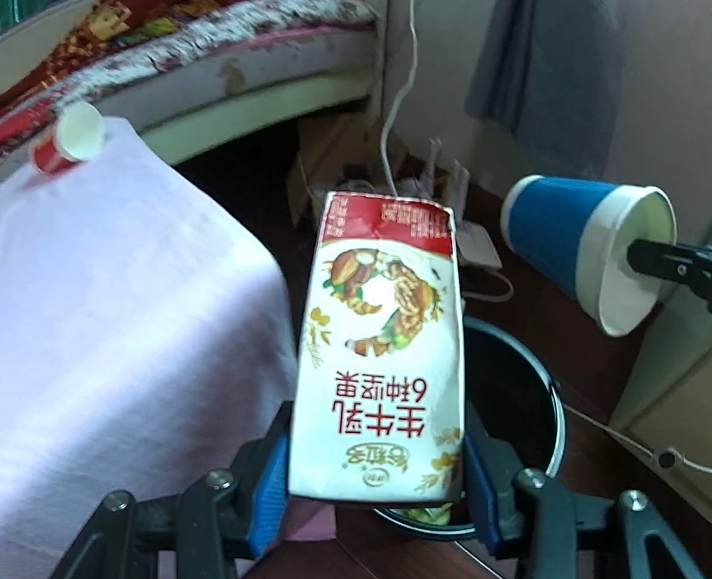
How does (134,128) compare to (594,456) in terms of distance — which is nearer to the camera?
(594,456)

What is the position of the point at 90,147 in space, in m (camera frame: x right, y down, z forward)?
(-0.302, -0.167, 0.306)

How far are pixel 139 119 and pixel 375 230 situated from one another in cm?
65.5

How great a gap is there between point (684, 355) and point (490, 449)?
0.57 m

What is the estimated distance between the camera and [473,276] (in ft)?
2.57

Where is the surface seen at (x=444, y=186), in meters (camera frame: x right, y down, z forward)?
(0.241, -0.285, 0.948)

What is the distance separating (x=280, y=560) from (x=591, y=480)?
525 mm

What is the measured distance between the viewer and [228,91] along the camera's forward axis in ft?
2.11

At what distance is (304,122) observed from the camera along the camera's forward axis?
3.013 ft

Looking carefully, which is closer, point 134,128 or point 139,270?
point 139,270

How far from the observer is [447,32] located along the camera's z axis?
718 mm

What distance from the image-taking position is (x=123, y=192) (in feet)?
0.75

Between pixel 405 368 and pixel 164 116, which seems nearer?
pixel 405 368

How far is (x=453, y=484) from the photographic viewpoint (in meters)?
0.09

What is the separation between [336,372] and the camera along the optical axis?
0.10 m

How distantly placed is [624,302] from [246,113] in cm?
79.1

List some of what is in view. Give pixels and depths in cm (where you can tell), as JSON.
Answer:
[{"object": "dark round trash bin", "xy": [527, 406], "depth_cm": 36.3}, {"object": "red paper cup", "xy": [69, 143]}, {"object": "cream cabinet", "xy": [698, 418]}, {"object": "pink cloth", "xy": [67, 341], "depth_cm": 13.9}]

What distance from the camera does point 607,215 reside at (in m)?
0.12
